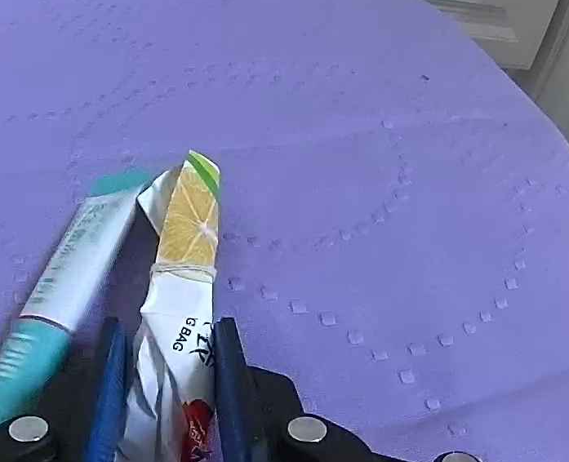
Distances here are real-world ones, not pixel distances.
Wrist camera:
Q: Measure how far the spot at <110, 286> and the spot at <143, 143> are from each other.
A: Roughly 6.0 cm.
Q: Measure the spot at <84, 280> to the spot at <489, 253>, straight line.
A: Roughly 12.6 cm.
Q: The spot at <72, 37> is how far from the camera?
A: Roughly 20.6 cm.
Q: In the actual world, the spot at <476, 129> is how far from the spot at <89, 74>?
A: Roughly 16.5 cm.
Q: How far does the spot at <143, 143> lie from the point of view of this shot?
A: Roughly 17.0 cm.
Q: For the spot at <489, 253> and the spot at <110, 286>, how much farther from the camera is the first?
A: Roughly 2.7 cm.
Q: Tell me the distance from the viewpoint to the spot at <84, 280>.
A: Roughly 11.7 cm.
